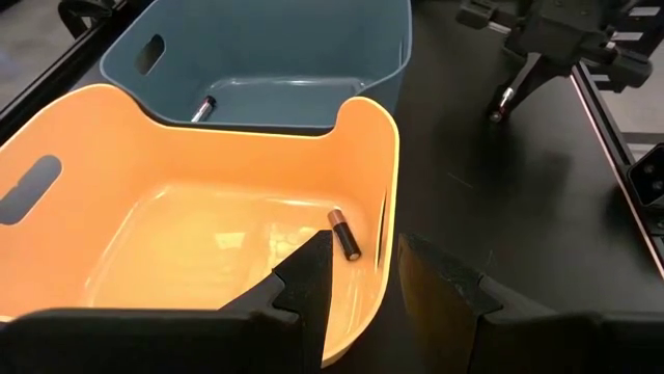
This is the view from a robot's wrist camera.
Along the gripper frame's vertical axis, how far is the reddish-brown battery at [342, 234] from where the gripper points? Down 0.082 m.
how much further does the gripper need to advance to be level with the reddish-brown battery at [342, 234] 0.170 m.
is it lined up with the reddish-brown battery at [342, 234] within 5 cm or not No.
